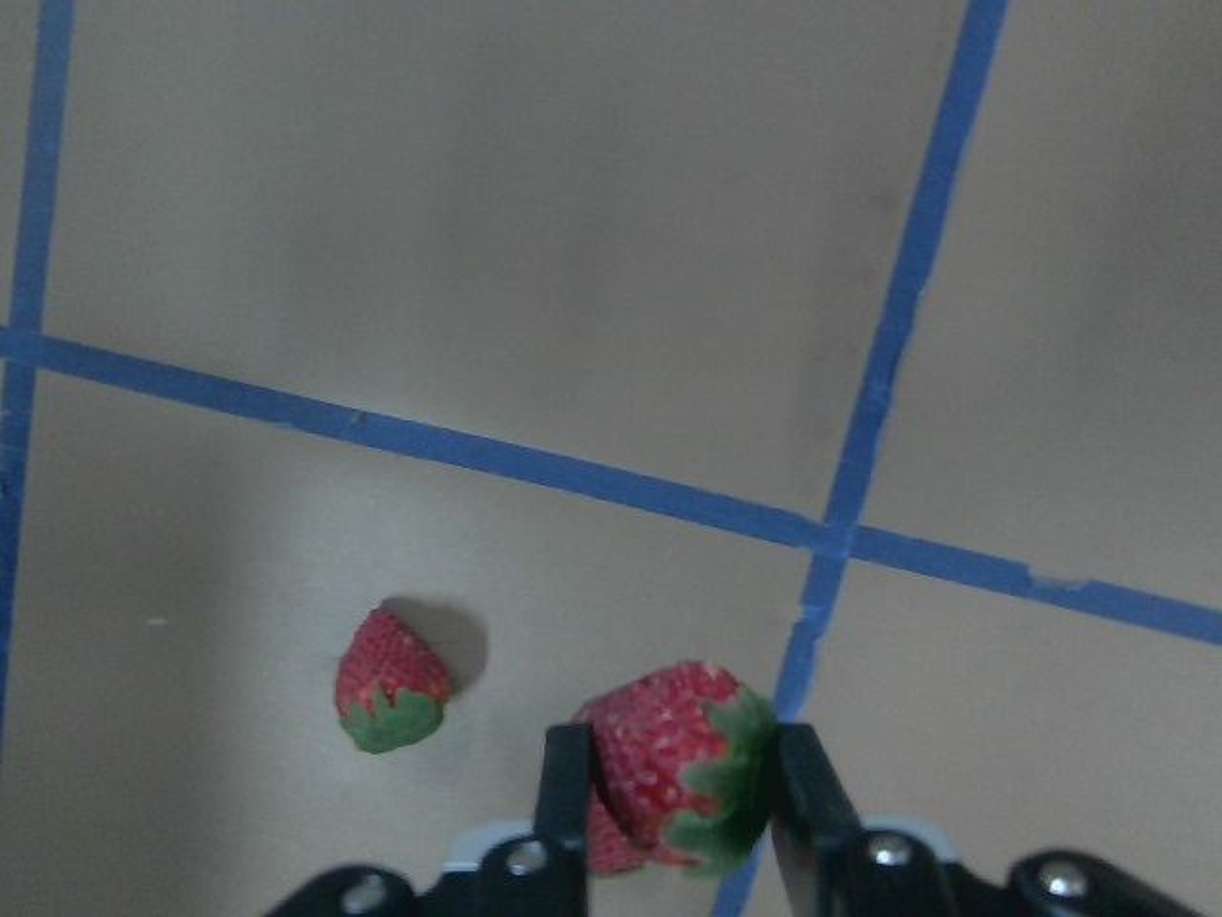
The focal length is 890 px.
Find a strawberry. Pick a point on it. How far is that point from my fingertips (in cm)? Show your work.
Where the fingertips would meet: at (681, 781), depth ≈ 16.0 cm
Strawberry: at (392, 682), depth ≈ 23.6 cm
Ahead = object depth - fingertip depth = 23.6 - 16.0 = 7.6 cm
Right of the fingertips ≈ -7.1 cm
Down from the fingertips ≈ 0.1 cm
Distance = sqrt(ahead^2 + right^2 + down^2) = sqrt(7.6^2 + (-7.1)^2 + 0.1^2) = 10.4 cm
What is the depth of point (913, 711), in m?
0.255
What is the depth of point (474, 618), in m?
0.260
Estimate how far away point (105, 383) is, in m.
0.254
